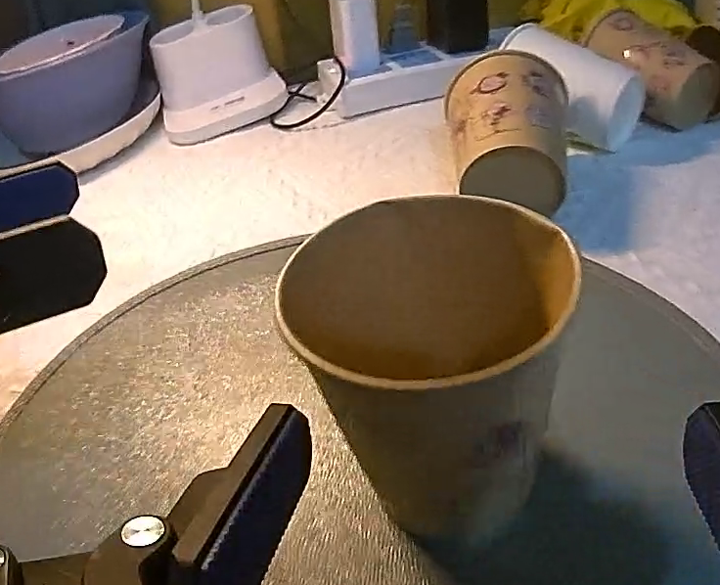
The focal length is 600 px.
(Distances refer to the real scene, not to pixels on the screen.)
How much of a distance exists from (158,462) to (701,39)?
1.369 feet

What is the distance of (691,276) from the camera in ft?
0.807

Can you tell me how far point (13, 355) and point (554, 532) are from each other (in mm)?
270

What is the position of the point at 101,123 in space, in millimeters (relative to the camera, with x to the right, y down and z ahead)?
(-211, -126, 435)

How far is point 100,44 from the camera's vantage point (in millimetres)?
392

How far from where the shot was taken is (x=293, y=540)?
185 millimetres

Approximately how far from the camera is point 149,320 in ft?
0.931

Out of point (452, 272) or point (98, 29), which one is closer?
point (452, 272)

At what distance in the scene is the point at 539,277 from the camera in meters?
0.154

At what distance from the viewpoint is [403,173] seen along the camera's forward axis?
1.188 feet

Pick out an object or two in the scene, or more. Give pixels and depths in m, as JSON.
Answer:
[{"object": "power strip", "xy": [398, 78], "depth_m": 0.433}, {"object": "lit desk lamp", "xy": [212, 78], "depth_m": 0.462}, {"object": "brown paper cup", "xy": [442, 362], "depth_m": 0.189}]

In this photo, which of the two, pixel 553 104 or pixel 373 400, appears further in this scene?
pixel 553 104

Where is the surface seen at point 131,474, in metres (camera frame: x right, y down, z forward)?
(-0.091, 0.070, 0.215)

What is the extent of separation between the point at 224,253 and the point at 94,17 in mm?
327

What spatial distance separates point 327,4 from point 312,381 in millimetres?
365

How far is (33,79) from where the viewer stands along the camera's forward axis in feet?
1.237

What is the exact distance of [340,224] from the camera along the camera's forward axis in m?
0.163

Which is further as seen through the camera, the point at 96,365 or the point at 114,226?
the point at 114,226
